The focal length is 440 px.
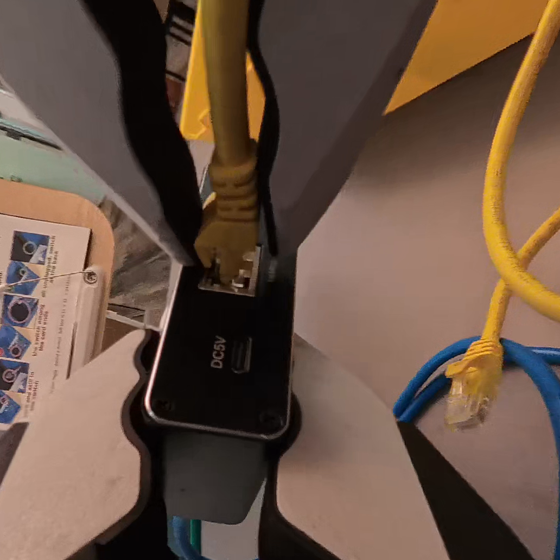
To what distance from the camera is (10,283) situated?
35.7 cm

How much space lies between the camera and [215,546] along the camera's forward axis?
35.8 centimetres

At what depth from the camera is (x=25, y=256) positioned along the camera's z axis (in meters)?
0.370

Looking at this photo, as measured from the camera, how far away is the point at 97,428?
8.2 centimetres

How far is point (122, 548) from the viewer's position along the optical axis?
0.194 feet

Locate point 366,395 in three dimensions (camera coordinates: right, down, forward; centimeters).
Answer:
(1.9, 2.7, 10.1)

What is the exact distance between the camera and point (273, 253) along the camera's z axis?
0.323ft

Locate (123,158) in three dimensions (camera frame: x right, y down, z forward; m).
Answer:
(-0.027, -0.020, 0.077)

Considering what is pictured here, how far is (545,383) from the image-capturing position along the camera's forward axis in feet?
0.467

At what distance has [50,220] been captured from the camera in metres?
0.384

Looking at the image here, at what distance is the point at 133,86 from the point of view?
7.4 centimetres
